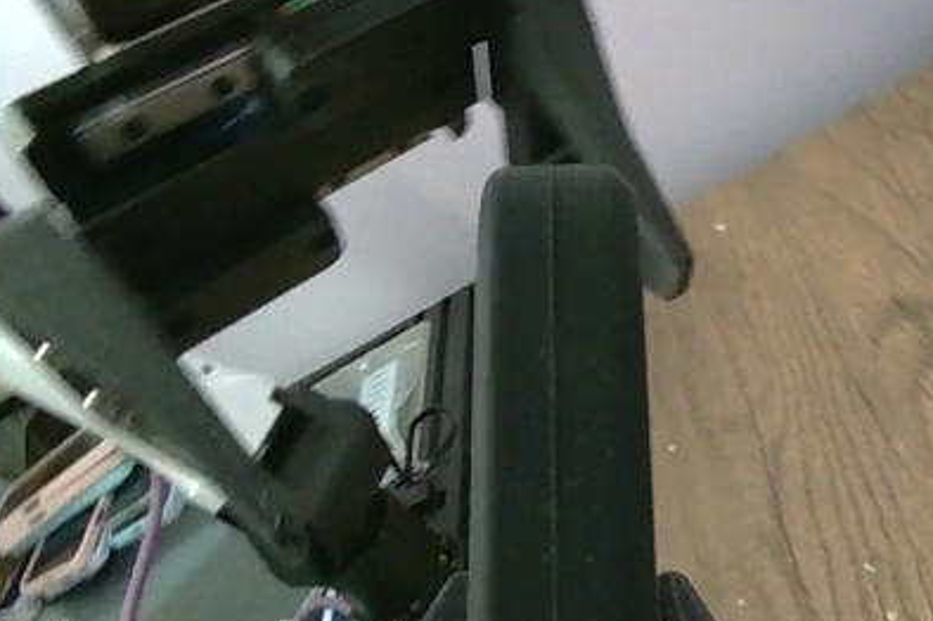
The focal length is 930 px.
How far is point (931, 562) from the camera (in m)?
0.394
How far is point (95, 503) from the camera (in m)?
0.828
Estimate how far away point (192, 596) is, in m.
0.713
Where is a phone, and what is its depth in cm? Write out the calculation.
Position in the image: (74, 551)
Edges: (21, 590), (108, 528)
Apparent span = √((108 − 21)² + (590 − 528)²) = 107 px
Actual span ≈ 9.7 cm
Distance = focal length × actual span / apparent span = 930 × 9.7 / 107 = 84.3 cm
